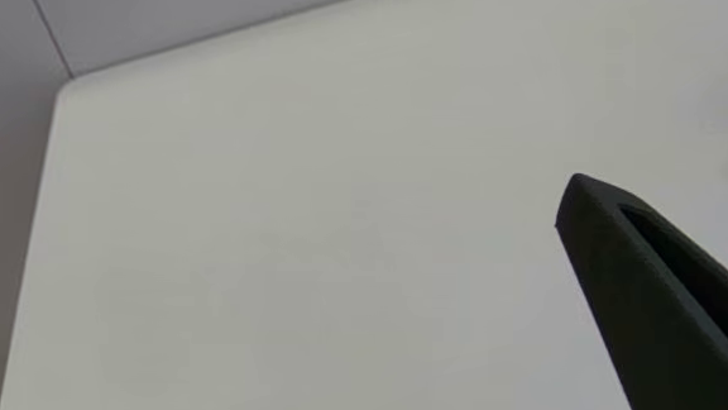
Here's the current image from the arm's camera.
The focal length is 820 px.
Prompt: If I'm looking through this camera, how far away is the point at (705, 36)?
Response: About 27.8 inches

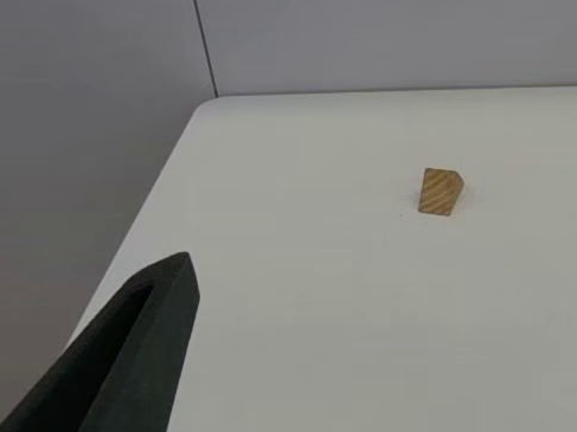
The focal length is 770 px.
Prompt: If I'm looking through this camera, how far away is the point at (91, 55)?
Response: About 31.1 inches

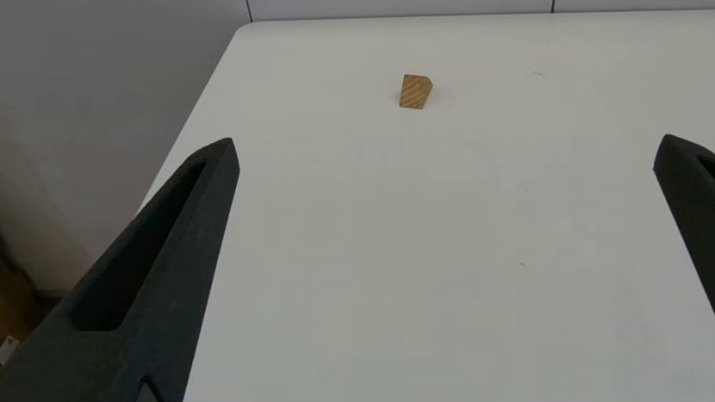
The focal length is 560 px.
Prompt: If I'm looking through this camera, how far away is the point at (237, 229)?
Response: About 18.1 inches

